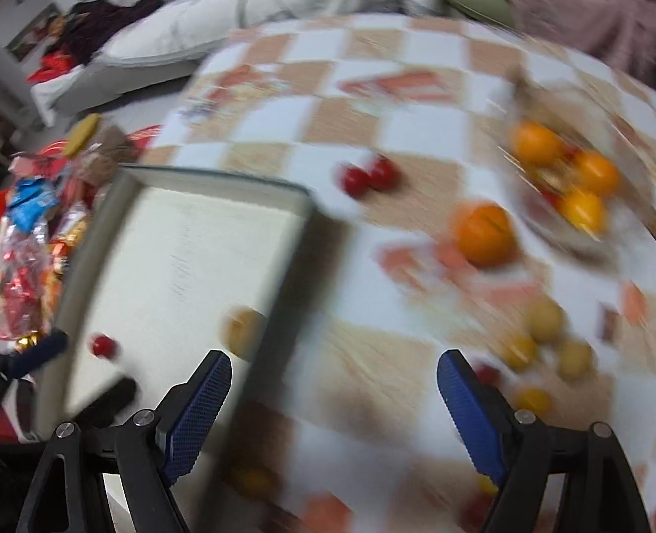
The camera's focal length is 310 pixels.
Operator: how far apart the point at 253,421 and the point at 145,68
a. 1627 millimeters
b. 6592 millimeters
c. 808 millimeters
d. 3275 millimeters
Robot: a
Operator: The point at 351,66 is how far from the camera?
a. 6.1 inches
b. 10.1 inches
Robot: b
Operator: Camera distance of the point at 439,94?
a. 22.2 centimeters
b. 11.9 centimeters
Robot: a
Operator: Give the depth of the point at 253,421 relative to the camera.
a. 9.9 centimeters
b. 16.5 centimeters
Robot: b
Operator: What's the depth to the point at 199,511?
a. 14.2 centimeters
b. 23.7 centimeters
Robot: a
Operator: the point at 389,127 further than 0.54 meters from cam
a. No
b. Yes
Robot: a
